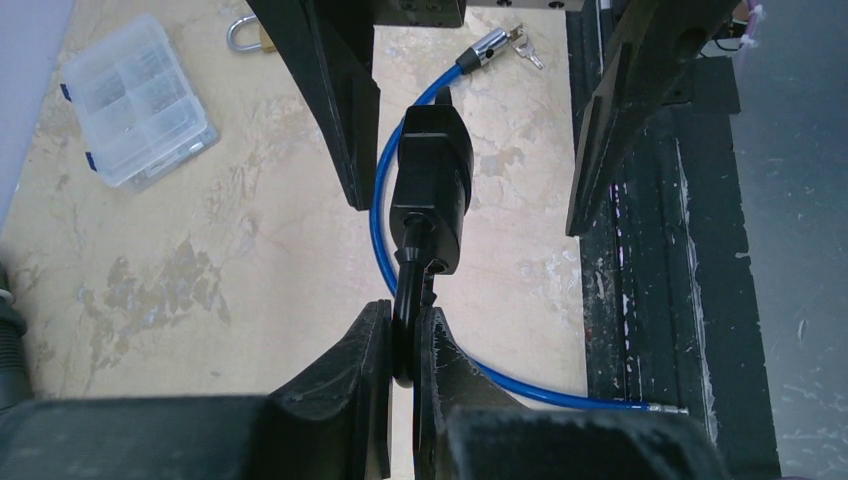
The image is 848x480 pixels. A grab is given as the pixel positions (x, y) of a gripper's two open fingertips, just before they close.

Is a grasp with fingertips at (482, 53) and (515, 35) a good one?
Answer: No

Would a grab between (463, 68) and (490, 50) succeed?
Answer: No

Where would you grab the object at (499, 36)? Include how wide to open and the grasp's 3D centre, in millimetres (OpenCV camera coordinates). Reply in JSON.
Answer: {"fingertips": [[446, 62], [523, 47]], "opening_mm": 89, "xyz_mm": [63, -212, 489]}

